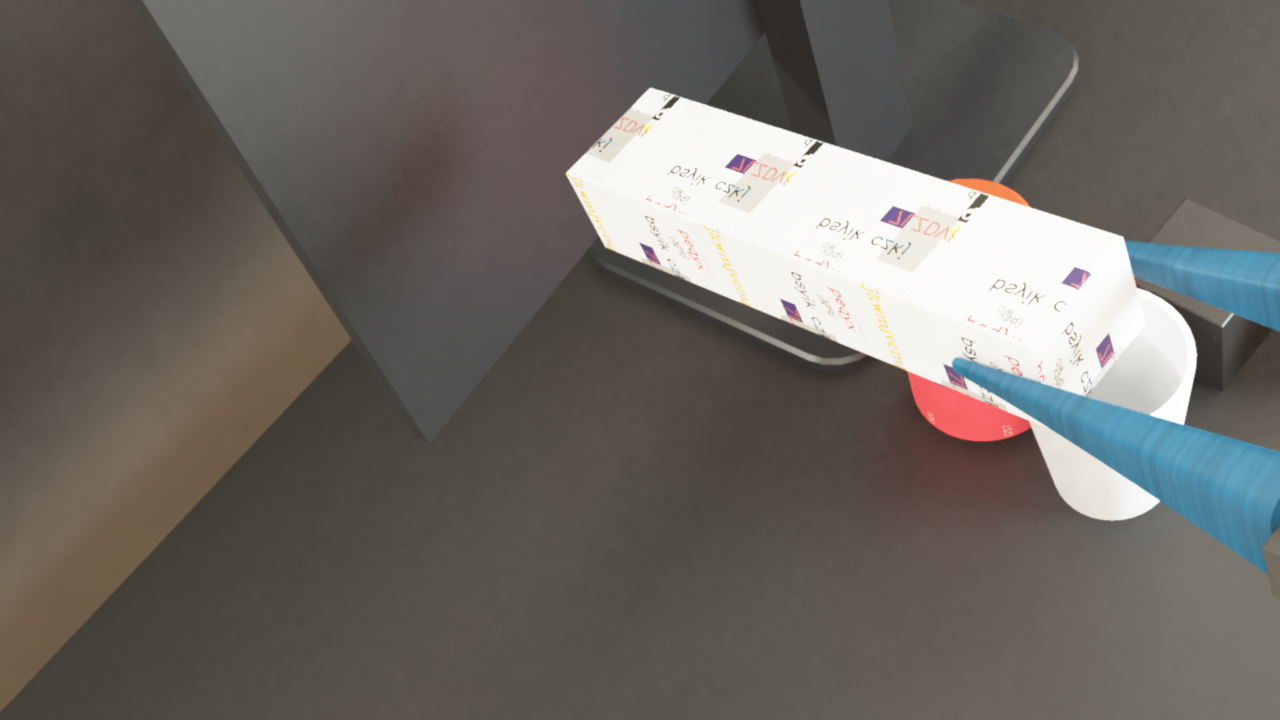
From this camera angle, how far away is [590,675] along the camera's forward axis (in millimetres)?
797

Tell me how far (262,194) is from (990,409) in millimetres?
328

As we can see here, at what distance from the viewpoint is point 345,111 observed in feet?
2.063

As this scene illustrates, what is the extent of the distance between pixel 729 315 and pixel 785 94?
10.6 centimetres

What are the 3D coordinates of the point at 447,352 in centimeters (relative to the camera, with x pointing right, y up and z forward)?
(-7.5, 0.3, 72.6)

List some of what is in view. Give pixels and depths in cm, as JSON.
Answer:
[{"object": "box", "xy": [861, 248], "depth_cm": 53.9}]

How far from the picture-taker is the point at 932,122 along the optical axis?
90.9 cm

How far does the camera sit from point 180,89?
0.863 m

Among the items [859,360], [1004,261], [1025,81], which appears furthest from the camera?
[1025,81]

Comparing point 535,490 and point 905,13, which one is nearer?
point 535,490

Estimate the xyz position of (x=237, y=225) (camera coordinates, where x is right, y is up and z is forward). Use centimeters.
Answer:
(-20.0, 6.7, 92.7)

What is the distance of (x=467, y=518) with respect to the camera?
2.817ft

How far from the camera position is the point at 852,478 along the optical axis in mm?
819

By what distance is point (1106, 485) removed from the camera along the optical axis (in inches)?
29.35

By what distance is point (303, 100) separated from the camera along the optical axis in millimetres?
611

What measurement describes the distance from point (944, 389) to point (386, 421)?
0.911 ft

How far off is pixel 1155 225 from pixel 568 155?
11.35 inches

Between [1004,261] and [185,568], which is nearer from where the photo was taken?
[1004,261]
